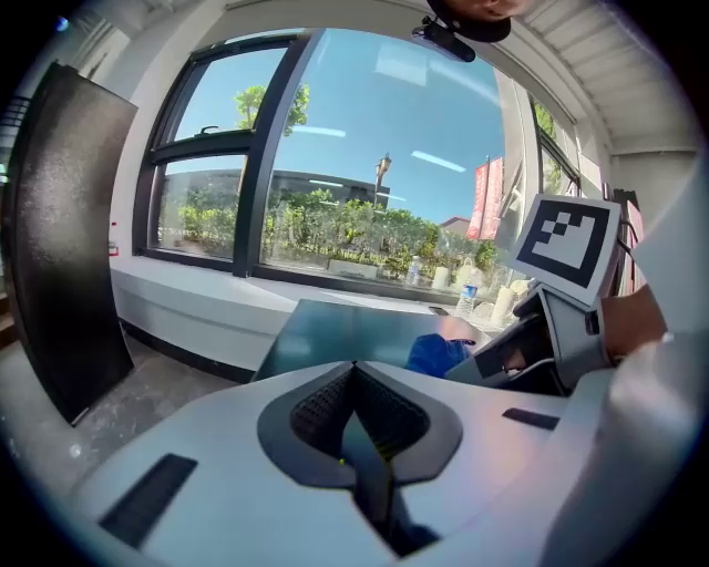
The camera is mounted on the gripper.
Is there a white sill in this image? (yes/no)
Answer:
yes
